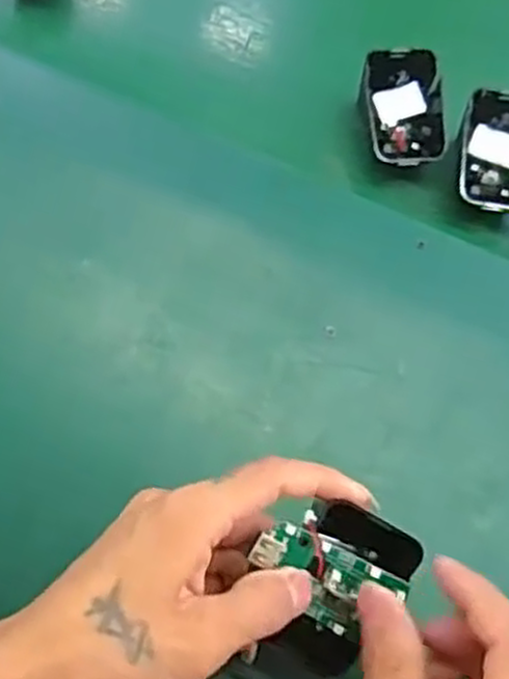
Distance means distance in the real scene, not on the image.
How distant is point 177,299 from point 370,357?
106 mm

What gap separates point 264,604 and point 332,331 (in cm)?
16.5

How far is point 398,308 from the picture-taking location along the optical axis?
1.414 feet

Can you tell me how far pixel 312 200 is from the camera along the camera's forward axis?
0.448 meters

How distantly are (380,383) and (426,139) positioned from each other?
155mm

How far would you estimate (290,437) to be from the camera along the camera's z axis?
393 mm

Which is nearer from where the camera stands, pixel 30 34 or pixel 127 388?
pixel 127 388

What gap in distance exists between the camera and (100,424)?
388 millimetres

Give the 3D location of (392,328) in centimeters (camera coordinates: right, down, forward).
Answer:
(7.1, -0.7, 42.6)

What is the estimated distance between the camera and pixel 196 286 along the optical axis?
41.2 centimetres

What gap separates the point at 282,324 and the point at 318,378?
0.034 metres

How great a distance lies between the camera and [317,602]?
318mm

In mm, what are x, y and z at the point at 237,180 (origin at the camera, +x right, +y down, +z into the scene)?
(-11, -94, 446)

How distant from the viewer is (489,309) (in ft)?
1.459

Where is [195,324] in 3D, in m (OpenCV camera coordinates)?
(-0.032, -0.008, 0.402)

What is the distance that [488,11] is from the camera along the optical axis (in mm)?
683

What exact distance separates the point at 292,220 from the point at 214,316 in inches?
3.04

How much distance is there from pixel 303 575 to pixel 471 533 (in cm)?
11.5

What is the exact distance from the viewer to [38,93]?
17.79 inches
